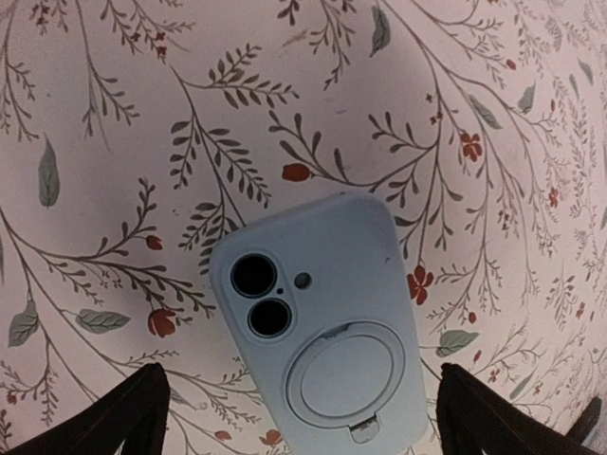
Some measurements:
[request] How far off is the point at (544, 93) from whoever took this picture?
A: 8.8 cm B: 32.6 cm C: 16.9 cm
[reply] C: 16.9 cm
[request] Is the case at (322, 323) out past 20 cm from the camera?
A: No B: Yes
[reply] A: No
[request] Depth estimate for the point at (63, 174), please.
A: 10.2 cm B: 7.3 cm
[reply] A: 10.2 cm
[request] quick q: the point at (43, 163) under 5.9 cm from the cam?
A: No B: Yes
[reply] A: No
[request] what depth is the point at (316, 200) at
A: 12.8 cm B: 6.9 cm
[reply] A: 12.8 cm
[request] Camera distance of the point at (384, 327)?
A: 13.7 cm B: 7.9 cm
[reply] A: 13.7 cm
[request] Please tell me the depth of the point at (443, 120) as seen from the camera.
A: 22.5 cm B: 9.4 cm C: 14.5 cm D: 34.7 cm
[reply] C: 14.5 cm
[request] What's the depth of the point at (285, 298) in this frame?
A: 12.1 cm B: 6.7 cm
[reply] A: 12.1 cm
